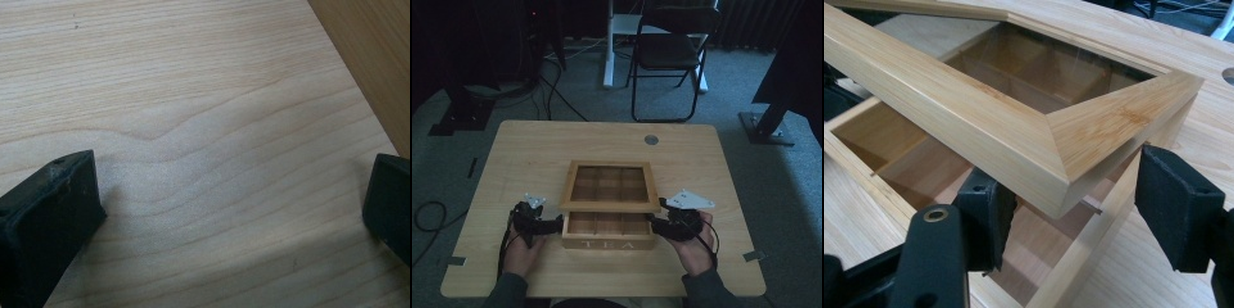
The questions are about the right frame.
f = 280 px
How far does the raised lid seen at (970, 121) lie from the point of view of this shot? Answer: 0.086 m.
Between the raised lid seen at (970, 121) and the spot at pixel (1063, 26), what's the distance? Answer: 0.436 m.
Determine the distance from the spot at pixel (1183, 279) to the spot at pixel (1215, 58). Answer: 0.329 m.
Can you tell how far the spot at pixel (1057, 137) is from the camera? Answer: 0.087 m.
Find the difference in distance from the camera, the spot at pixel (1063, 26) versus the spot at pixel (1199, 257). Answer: 0.392 m.
